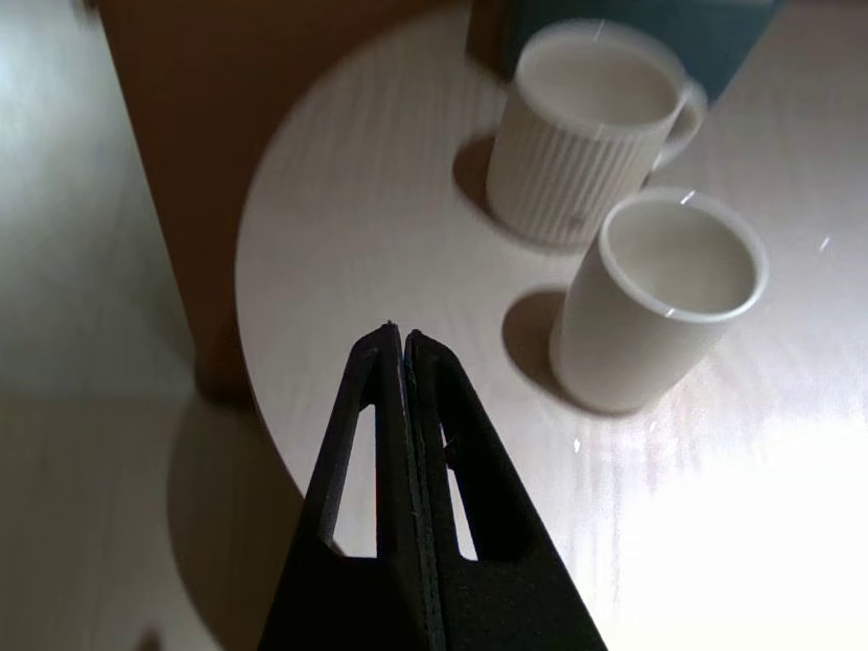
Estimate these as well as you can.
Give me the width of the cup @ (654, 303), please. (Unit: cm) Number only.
7.4
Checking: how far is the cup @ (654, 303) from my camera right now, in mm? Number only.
295
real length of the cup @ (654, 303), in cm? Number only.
11.6
